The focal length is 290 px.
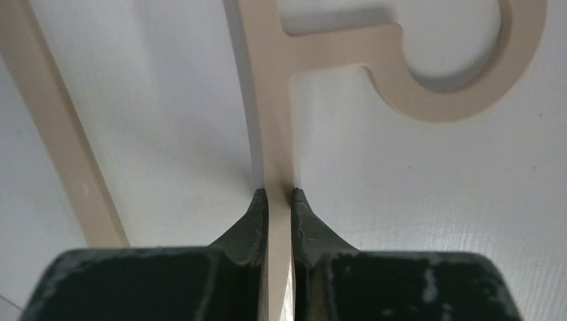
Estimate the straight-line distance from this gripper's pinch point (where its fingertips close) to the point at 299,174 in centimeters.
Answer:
1.4

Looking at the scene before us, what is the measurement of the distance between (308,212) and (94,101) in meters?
0.109

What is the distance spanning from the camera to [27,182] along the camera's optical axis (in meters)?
0.142

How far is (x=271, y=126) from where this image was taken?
0.138 meters

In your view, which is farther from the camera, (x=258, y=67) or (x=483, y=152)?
(x=483, y=152)

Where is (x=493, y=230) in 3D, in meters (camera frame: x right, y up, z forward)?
(0.127, -0.042, 0.172)

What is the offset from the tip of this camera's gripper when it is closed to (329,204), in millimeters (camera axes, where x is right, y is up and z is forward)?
(26, -6, 9)

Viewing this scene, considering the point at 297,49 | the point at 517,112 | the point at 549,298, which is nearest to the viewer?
the point at 297,49

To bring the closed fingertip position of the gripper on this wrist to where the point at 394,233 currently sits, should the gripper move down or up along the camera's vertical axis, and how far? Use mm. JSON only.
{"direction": "down", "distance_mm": 24}

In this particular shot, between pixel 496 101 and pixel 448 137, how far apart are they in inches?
1.10

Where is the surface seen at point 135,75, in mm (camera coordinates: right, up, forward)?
(-67, 38, 128)

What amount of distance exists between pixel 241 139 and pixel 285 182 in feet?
0.103

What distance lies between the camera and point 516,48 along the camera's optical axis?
13.5 centimetres

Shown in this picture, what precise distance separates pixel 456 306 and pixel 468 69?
14.0 cm

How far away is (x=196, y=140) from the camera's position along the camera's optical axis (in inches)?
5.53

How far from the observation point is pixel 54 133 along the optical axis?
13.4cm

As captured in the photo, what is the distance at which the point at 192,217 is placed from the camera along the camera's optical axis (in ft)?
0.509

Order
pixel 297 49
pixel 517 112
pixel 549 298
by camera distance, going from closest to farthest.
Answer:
1. pixel 297 49
2. pixel 517 112
3. pixel 549 298

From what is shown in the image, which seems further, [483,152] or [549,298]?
[549,298]

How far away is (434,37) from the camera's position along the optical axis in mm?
131

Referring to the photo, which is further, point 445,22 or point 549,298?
point 549,298

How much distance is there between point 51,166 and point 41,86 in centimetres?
3.9

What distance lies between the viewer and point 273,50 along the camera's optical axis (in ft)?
0.412

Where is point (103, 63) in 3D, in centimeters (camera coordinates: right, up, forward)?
(-8.0, 4.3, 12.5)

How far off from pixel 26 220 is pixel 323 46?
17.4cm

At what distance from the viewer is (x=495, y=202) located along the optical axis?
165 millimetres

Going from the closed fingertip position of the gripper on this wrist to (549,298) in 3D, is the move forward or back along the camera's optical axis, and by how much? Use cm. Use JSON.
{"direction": "forward", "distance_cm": 4.9}
